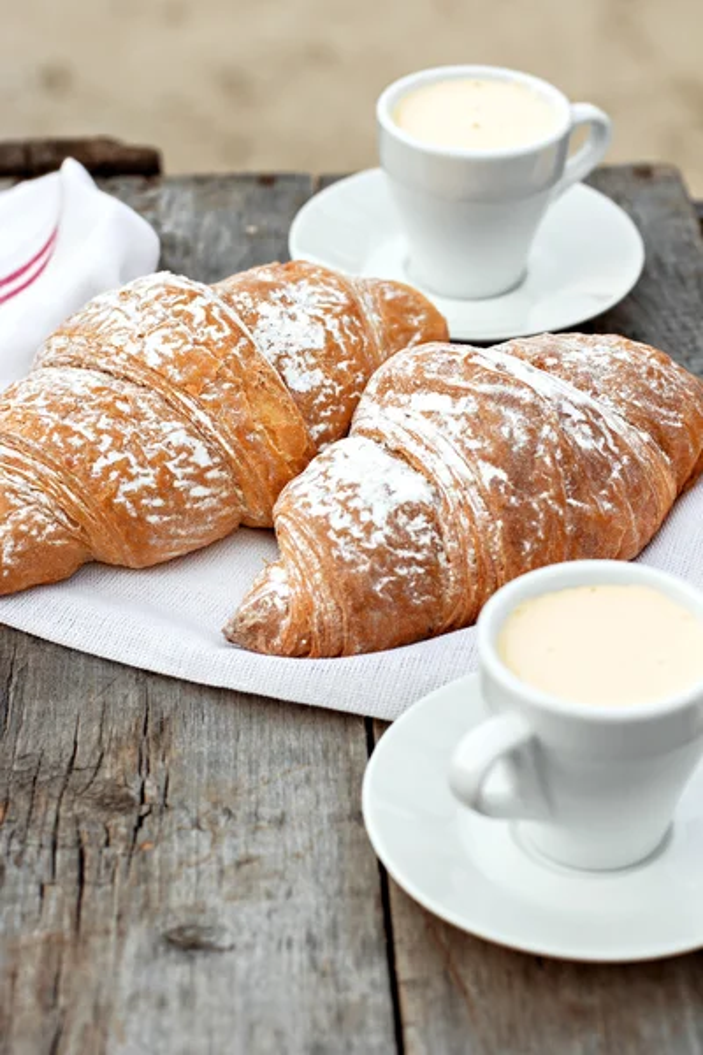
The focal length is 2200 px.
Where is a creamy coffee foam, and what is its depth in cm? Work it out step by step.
Position in the image: (477, 113)
Opposite edges: (394, 113), (559, 115)
Size in the image = sqrt((559 - 394)^2 + (115 - 113)^2) = 165 px
Real size ≈ 5.8 cm
Distance = focal length * real size / size in the image = 2200 * 5.8 / 165 = 77.3 cm
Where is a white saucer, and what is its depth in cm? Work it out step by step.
Position in the image: (549, 292)
Opposite edges: (292, 229), (637, 278)
Size in the image = sqrt((637 - 292)^2 + (278 - 229)^2) = 348 px
Real size ≈ 12.6 cm
Distance = focal length * real size / size in the image = 2200 * 12.6 / 348 = 79.7 cm
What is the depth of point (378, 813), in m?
0.551
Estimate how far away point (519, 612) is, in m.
0.546
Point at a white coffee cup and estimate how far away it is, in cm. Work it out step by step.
Position in the image: (480, 189)
Opposite edges: (410, 271), (566, 99)
Size in the image = sqrt((566 - 410)^2 + (271 - 99)^2) = 232 px
Real size ≈ 8.0 cm
Distance = focal length * real size / size in the image = 2200 * 8.0 / 232 = 75.9 cm
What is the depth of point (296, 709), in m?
0.609
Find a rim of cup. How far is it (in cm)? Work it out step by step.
Position in the image: (464, 74)
Opposite edges: (376, 104), (570, 113)
Size in the image = sqrt((570 - 376)^2 + (113 - 104)^2) = 194 px
Real size ≈ 6.8 cm
Distance = focal length * real size / size in the image = 2200 * 6.8 / 194 = 77.1 cm
